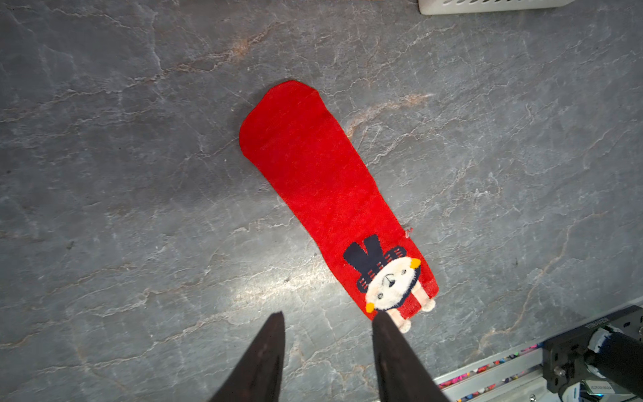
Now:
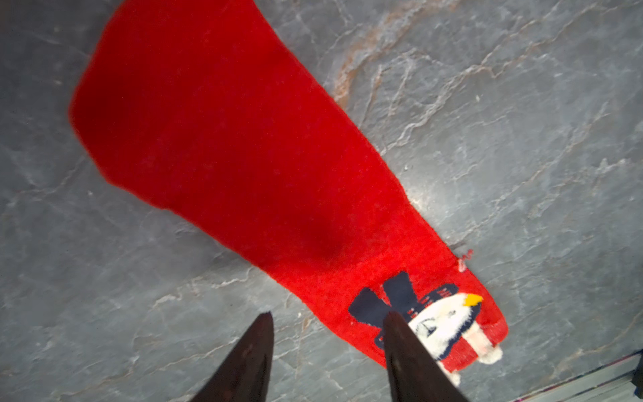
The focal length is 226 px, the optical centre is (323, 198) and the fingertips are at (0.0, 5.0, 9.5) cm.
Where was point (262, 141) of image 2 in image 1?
[313, 148]
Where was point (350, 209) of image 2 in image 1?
[349, 190]
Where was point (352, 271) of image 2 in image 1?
[347, 228]
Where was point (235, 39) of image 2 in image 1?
[310, 106]
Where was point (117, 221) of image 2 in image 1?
[232, 177]
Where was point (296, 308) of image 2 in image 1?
[311, 251]
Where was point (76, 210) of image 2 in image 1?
[215, 168]
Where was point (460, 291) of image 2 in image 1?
[408, 255]
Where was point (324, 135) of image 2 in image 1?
[340, 151]
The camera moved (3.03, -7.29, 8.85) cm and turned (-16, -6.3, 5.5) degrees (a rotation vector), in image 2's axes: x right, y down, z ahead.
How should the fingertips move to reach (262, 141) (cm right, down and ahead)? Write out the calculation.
In image 1: (313, 148)
Lens distortion: small
Corrected for the turn = (313, 148) rotated by (16, 6.3, -5.5) degrees = (330, 76)
Parallax in x = 330 - 262 = 68 px
Pixels from centre = 330 - 323 = 7 px
Depth = (focal length * move right - pixels from centre * move ahead) / parallax = (226 * 3.03 - 7 * 8.85) / 68 = (684.78 - 61.95) / 68 = 622.83 / 68 = 9.2 cm
Right of the camera = (x - centre x) * depth / focal length = (262 - 323) * 9.2 / 226 = -2.5 cm
Down from the camera = (y - centre y) * depth / focal length = (141 - 198) * 9.2 / 226 = -2.3 cm
From the fingertips = (right, down, depth) - fingertips = (-2.5, -2.3, 9.2) - (0.0, 5.0, 9.5) = (-2.5, -7.3, -0.3) cm
Would closing now pinch that exact spot? no
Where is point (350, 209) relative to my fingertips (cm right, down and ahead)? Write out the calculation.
In image 1: (349, 190)
Lens distortion: small
Corrected for the turn = (349, 190) rotated by (16, 6.3, -5.5) degrees = (373, 120)
Parallax in y = 120 - 209 = -89 px
Pixels from centre = 120 - 198 = -78 px
Depth = (focal length * move down - pixels from centre * move ahead) / parallax = (226 * (-7.29) - (-78) * 8.85) / (-89) = (-1647.54 - (-690.3)) / (-89) = -957.24 / (-89) = 10.8 cm
Right of the camera = (x - centre x) * depth / focal length = (350 - 323) * 10.8 / 226 = 1.3 cm
Down from the camera = (y - centre y) * depth / focal length = (209 - 198) * 10.8 / 226 = 0.5 cm
From the fingertips = (right, down, depth) - fingertips = (1.3, 0.5, 10.8) - (0.0, 5.0, 9.5) = (1.3, -4.5, 1.3) cm
Would closing now pinch that exact spot? no
